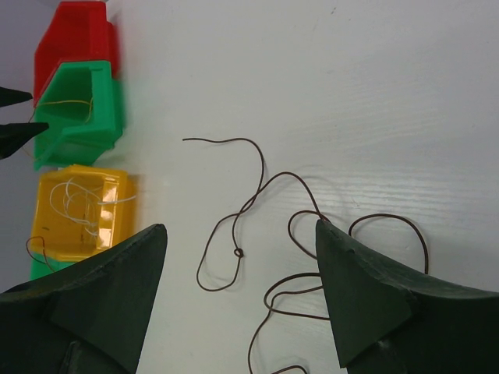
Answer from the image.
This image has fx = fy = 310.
### Determine how far the end effector tips are from the green bin @ (83, 130).
38.2 centimeters

### Looking at this frame, should the TCP go left to align with the yellow plastic bin @ (86, 204)?
yes

### Along the line the hand is pointing, how far ahead of the fingertips does the yellow plastic bin @ (86, 204) lie?
22.3 centimeters

